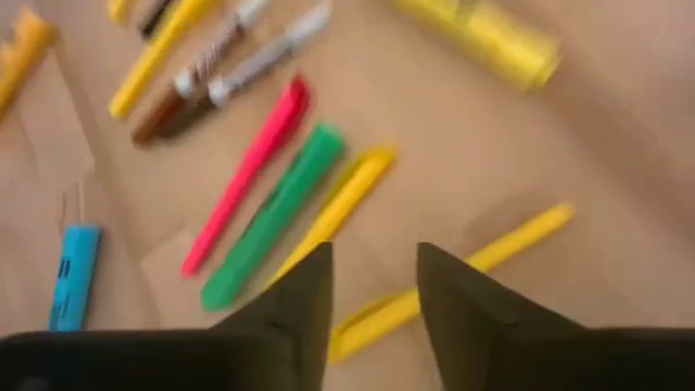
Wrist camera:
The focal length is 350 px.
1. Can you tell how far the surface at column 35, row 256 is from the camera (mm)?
247
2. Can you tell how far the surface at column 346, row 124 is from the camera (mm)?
205
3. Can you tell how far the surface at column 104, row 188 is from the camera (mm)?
241
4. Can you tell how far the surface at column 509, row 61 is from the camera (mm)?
173
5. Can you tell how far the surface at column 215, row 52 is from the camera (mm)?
227
